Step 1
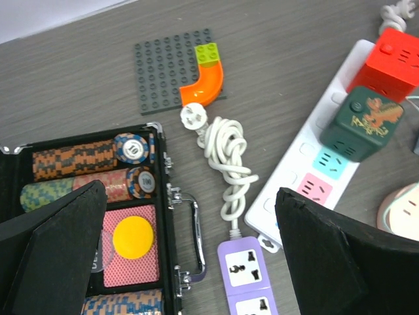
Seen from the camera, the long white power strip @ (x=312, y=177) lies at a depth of 33.9 centimeters.
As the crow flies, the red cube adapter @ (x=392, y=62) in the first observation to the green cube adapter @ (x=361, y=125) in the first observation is 8.7 centimeters.
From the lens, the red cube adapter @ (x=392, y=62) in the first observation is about 31.6 centimeters away.
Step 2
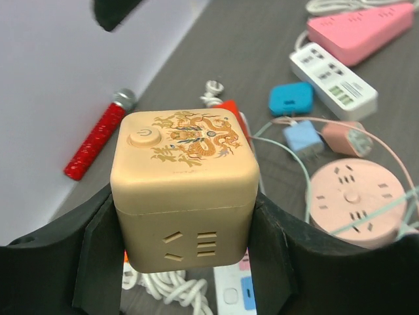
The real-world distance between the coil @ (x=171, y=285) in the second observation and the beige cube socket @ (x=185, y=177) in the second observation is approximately 29.9 centimeters.
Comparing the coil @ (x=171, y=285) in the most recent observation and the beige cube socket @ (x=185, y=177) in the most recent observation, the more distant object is the coil.
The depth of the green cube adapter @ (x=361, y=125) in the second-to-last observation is 29.4 centimeters.
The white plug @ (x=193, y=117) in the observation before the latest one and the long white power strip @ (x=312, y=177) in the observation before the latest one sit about 16.2 centimeters from each other.
